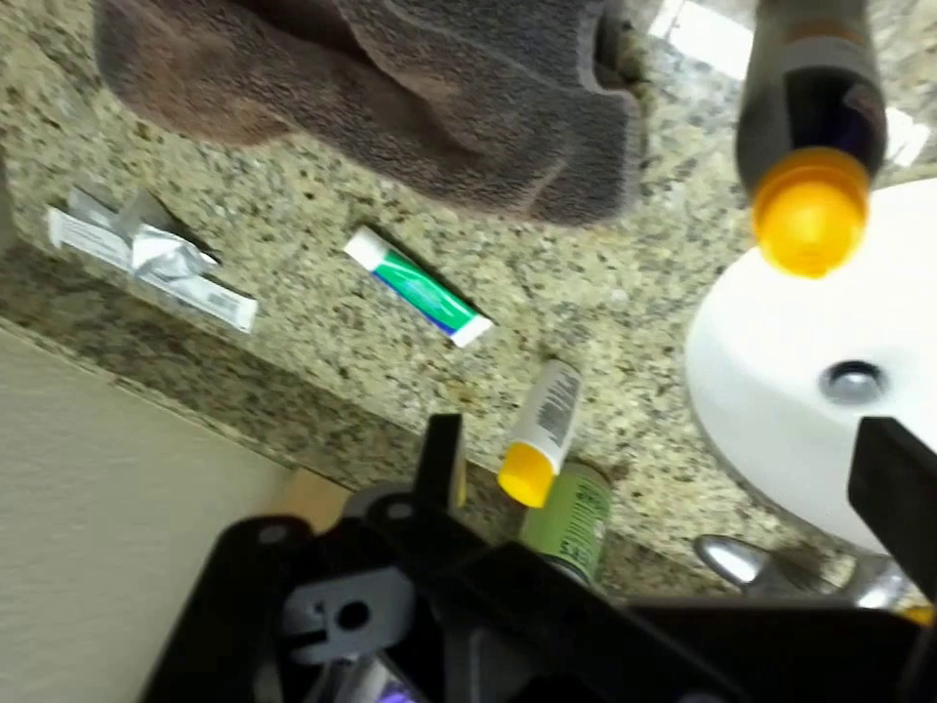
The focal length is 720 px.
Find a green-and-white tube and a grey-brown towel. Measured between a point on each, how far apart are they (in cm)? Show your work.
Green-and-white tube: at (370, 250), depth ~ 49.7 cm
Grey-brown towel: at (448, 89), depth ~ 38.8 cm
Difference in the image plane ~ 9.7 cm
Depth difference = 49.7 - 38.8 = 10.9 cm
Total distance = sqrt(difference in the image plane**2 + depth difference**2) = sqrt(9.7**2 + 10.9**2) = 14.6 cm
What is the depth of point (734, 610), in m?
0.10
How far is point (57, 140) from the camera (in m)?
0.54
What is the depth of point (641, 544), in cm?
66.8
